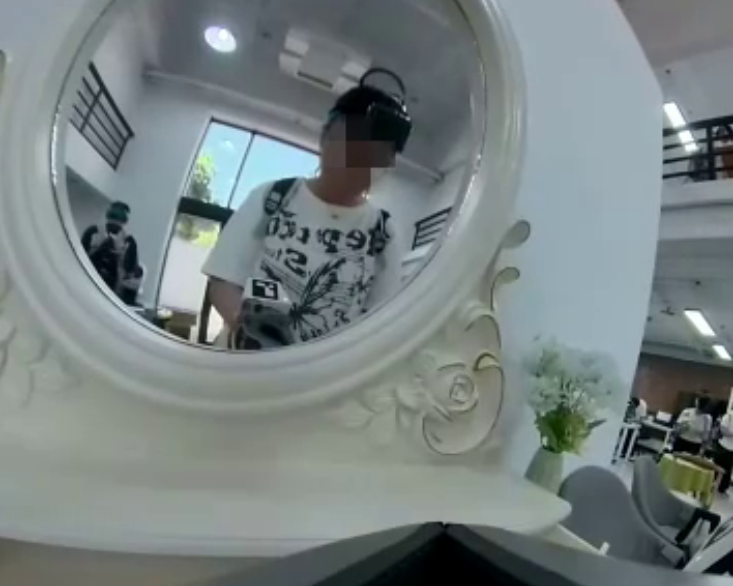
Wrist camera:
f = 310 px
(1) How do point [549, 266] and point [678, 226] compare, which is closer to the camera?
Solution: Point [549, 266].
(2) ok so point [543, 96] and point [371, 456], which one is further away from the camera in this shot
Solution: Point [543, 96].
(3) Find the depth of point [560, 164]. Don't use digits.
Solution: Seventeen inches.
